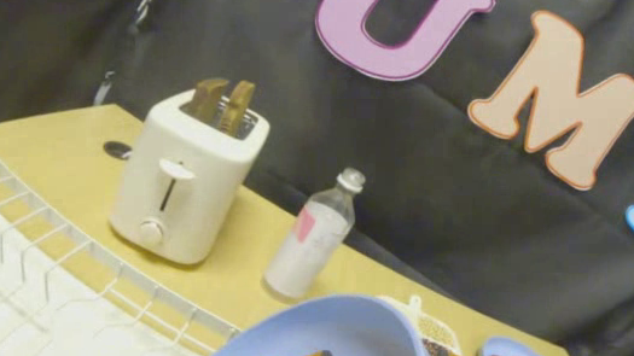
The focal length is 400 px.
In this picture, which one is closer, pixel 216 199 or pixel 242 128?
pixel 216 199

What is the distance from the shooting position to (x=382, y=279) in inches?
25.33

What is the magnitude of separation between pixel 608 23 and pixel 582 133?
1.000 ft

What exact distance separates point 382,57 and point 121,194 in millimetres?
568

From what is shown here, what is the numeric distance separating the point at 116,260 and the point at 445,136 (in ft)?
2.127

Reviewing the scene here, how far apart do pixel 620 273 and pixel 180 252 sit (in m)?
0.899

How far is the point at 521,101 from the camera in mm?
708

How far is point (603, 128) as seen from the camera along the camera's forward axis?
67.3 cm

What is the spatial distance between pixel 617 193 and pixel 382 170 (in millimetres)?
535

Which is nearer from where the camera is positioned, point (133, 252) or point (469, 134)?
point (133, 252)

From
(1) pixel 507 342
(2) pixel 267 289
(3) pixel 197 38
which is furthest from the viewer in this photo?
(3) pixel 197 38

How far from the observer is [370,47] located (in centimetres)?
75.8

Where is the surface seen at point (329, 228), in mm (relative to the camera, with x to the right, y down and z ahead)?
(13, 66, 450)

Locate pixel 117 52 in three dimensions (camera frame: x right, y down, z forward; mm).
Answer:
(-495, -344, 823)

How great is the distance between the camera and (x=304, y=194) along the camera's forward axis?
0.848m

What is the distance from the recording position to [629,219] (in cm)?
68.6

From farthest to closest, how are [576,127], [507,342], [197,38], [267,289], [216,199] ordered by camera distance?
[197,38], [576,127], [507,342], [267,289], [216,199]

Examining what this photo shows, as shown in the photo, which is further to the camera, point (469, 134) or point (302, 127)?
point (302, 127)

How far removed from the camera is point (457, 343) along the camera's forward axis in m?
0.524

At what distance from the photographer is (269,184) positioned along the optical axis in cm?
86.1

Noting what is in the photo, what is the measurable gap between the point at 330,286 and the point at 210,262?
18.2 cm

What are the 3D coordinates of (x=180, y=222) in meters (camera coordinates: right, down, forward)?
(-0.155, 0.054, 0.425)

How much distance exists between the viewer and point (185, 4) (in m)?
0.807
